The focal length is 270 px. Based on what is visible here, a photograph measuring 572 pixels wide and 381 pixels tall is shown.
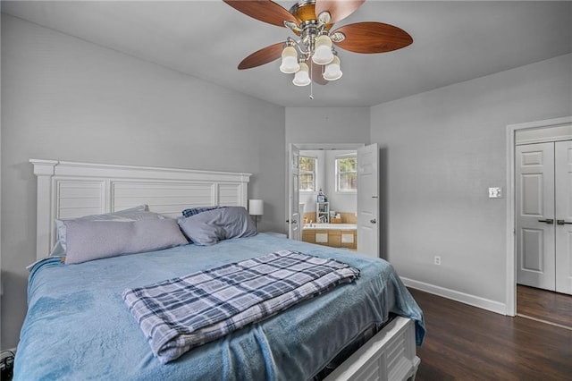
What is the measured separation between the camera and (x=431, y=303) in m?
3.11

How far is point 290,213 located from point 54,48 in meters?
3.03

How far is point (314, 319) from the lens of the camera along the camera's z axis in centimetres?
115

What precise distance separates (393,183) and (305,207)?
2.86 meters

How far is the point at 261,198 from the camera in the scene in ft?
12.1

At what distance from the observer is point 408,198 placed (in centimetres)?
368

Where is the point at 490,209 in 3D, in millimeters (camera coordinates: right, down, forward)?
(2290, 215, 2973)

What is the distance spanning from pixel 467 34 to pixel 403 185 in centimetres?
198

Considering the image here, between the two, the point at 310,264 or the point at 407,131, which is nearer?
the point at 310,264

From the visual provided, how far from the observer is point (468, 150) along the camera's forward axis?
3131 mm

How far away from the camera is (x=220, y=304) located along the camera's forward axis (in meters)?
1.02

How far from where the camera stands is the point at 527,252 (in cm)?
360

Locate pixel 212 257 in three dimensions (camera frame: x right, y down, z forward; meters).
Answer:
(-0.52, 0.47, 1.86)

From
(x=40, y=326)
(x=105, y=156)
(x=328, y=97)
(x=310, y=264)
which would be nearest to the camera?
(x=40, y=326)

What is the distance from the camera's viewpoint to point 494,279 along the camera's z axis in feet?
9.61

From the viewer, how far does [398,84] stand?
10.6 ft

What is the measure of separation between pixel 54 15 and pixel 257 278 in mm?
2479

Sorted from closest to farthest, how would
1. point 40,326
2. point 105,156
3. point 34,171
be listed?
1. point 40,326
2. point 34,171
3. point 105,156

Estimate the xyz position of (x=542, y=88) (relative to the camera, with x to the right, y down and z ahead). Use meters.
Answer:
(2.56, -1.02, 2.65)

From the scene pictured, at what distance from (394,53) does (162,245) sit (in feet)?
8.73

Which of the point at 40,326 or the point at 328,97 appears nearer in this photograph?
the point at 40,326

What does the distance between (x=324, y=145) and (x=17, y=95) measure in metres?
3.29

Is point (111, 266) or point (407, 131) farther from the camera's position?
point (407, 131)
